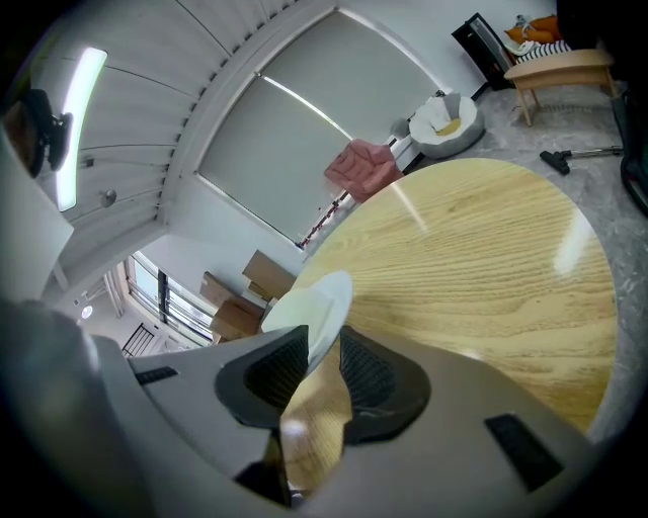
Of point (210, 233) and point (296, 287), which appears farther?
point (210, 233)

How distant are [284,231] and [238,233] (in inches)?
27.40

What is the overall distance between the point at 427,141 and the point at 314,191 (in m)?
1.489

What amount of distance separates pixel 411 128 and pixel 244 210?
242.7 centimetres

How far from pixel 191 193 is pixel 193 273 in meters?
1.516

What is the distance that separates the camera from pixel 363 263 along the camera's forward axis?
24.9cm

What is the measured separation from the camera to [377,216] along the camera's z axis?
1.042 ft

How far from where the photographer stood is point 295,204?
6.847ft

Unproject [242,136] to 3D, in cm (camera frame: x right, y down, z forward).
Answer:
(-109.6, -157.4, 162.0)

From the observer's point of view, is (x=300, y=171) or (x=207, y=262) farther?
(x=207, y=262)

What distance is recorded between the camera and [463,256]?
0.115 metres

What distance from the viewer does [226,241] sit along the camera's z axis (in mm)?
2167

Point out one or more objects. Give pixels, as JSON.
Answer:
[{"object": "table", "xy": [486, 273]}, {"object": "wooden bench", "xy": [562, 72]}]

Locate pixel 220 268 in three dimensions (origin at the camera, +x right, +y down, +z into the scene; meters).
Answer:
(-1.814, 0.275, 2.375)

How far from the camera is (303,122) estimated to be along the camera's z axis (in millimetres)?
1589

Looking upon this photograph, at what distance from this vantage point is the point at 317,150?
175.5 cm

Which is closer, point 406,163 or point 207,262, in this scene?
point 406,163

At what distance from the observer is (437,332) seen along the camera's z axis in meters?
0.098
